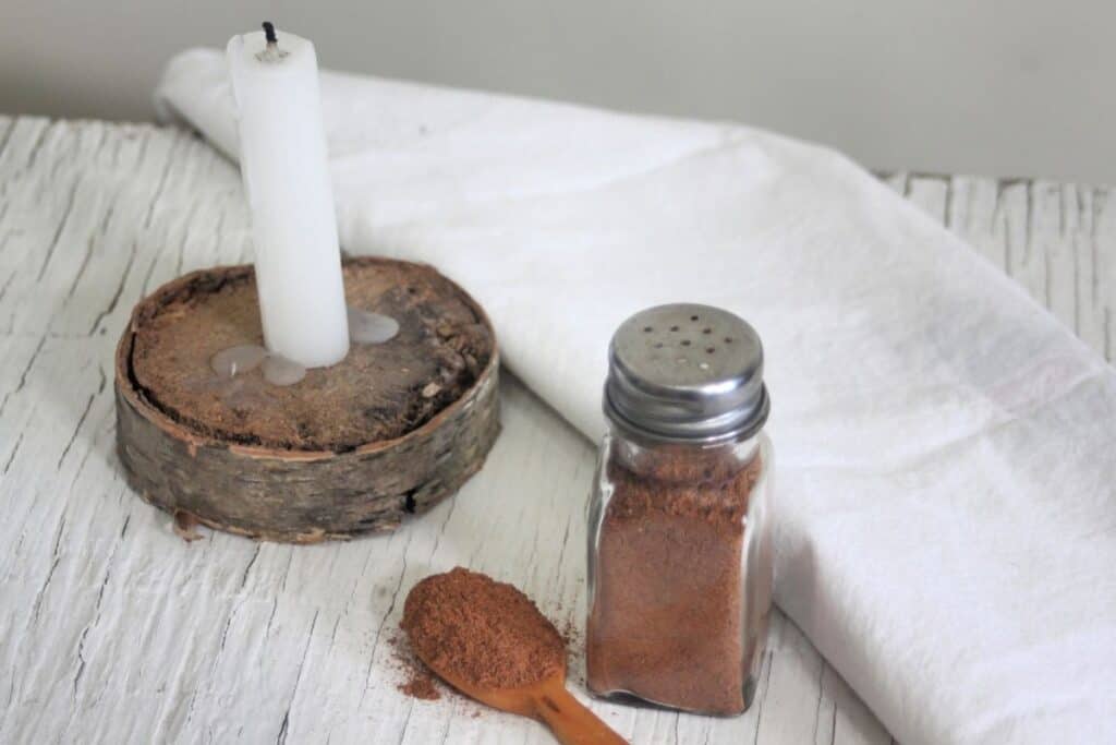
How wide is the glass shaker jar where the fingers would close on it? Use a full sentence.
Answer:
Edge to edge, the glass shaker jar spans 0.044 metres.
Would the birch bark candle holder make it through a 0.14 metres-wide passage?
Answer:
Yes.
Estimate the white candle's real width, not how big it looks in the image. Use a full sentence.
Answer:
The white candle is roughly 0.021 metres across.
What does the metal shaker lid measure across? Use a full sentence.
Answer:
A grasp on the metal shaker lid requires a jaw opening of about 0.038 metres.
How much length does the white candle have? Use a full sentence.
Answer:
Taking its longest dimension, the white candle measures about 0.090 metres.
